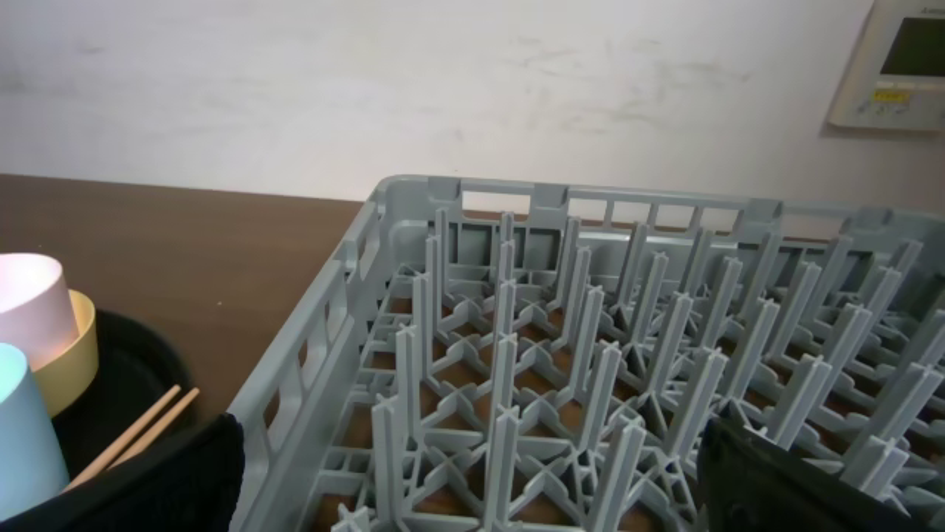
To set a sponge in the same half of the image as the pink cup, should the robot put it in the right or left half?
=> Left
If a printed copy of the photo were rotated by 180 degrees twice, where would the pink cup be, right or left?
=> Left
